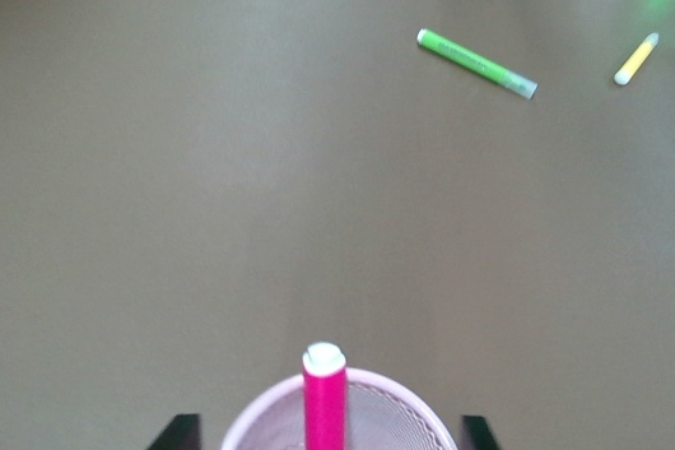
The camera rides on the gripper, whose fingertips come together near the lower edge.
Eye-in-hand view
Relative to where the jaws point in the wrist view, the lime-green marker at (428, 40) is 23.9 cm up.
Measured from the fingertips in the gripper frame, the pink marker at (324, 360) lies 0.4 cm left, 2.0 cm up and 1.4 cm forward.
Lining my fingers up with the lime-green marker at (428, 40) takes a sideways move of 7.6 cm right.
